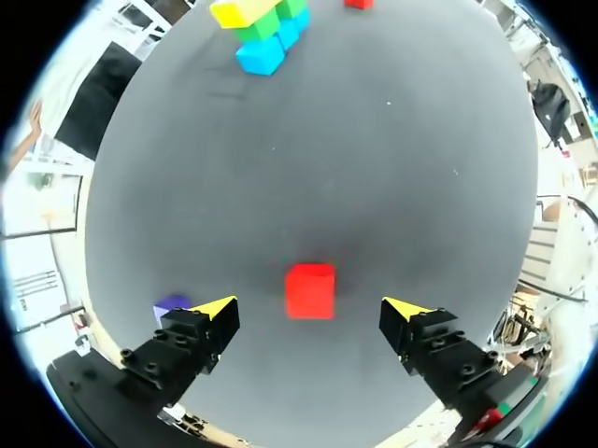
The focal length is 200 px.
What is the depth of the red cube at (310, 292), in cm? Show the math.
Physical size ~ 3.0 cm
Opposite edges: (285, 292), (333, 292)
Size in pixels = 333 - 285 = 48 px
Distance from the camera = focal length * physical size / size in pixels = 200 * 3.0 / 48 = 12.5 cm
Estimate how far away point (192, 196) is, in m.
0.157
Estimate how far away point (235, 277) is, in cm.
15.5
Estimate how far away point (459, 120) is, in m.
0.122
